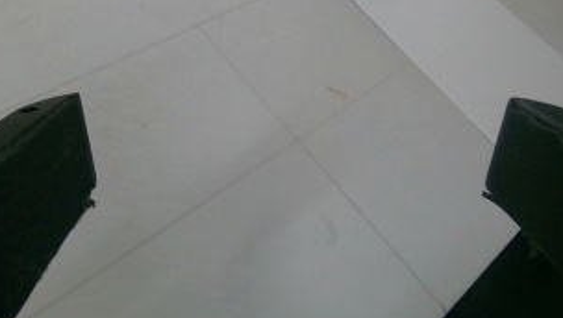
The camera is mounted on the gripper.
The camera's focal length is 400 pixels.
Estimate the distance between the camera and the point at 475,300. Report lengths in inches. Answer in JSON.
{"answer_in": 7.7}
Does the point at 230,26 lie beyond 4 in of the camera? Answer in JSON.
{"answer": true}
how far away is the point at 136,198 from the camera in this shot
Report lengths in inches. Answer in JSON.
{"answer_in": 7.0}
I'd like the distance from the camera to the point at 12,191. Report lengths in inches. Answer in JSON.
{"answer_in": 2.5}
